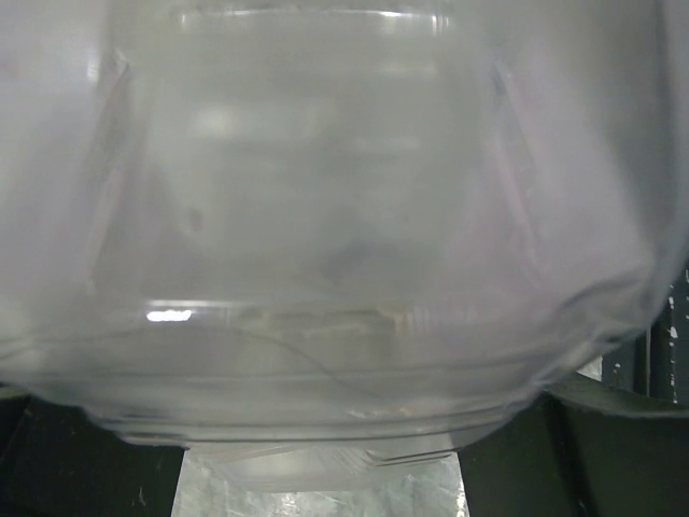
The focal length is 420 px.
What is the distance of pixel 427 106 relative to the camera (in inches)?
10.79

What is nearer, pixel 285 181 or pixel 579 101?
pixel 285 181

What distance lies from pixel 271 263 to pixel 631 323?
209 millimetres

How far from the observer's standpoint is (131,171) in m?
0.257

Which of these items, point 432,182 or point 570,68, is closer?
point 432,182

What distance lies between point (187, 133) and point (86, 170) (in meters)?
0.065

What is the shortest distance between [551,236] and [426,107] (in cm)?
11.3

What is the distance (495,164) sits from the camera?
0.260m

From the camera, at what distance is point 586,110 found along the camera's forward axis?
27.3cm

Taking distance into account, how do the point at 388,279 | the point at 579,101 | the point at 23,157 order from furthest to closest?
the point at 579,101 → the point at 23,157 → the point at 388,279

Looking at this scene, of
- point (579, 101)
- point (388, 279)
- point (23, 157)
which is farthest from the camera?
point (579, 101)

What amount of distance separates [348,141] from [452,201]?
75 mm

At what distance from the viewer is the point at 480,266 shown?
236 millimetres

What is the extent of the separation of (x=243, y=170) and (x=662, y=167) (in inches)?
10.19

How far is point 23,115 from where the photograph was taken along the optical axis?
0.261m

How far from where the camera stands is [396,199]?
0.251 m

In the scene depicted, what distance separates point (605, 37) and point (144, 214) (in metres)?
0.320

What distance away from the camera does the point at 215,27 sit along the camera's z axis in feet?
0.926

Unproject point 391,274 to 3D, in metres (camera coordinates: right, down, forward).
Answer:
(0.026, 0.007, 0.232)

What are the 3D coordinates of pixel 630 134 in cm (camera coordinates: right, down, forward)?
(18.5, -8.2, 26.8)

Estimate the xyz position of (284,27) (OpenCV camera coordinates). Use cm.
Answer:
(-4.0, -15.9, 28.5)

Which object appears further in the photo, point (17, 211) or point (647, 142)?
point (647, 142)

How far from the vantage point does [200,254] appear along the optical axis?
235 millimetres
